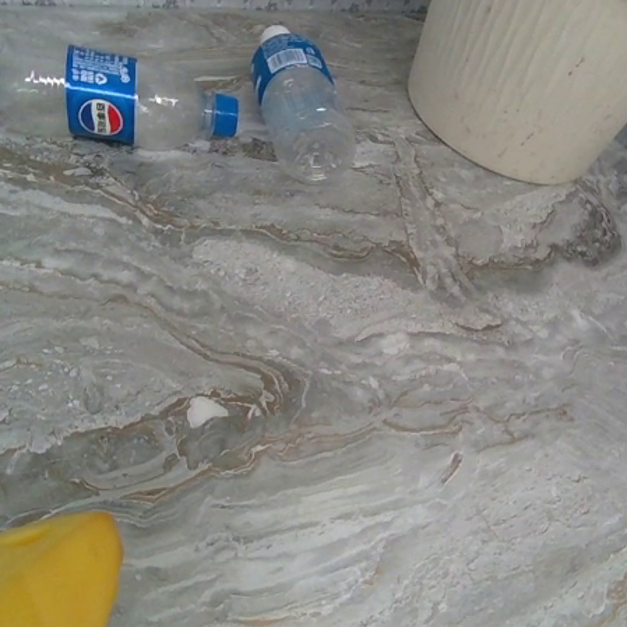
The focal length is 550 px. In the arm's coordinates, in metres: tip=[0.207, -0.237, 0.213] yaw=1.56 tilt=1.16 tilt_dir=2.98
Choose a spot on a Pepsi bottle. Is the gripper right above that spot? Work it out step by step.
Pepsi bottle: pixel (98, 111)
Going straight down, the gripper lands: below the image
Error right in the image ~ -0.157 m
Error up in the image ~ 0.313 m
Image right, in the arm's axes = (cos(yaw), sin(yaw)) = (cos(1.56), sin(1.56)) = (0.011, 1.000)
Image up, in the arm's axes = (-sin(yaw), cos(yaw)) = (-1.000, 0.011)
Move = error right * image right + error up * image up = -0.157 * (0.011, 1.000) + 0.313 * (-1.000, 0.011) = (-0.315, -0.154) m
Goal = tip + move = (0.207, -0.237) + (-0.315, -0.154) = (-0.108, -0.391) m
Distance to move = sqrt((-0.315)**2 + (-0.154)**2) = 0.351 m
Lined up (within 0.02 m)? 0.351 >= 0.02, so no
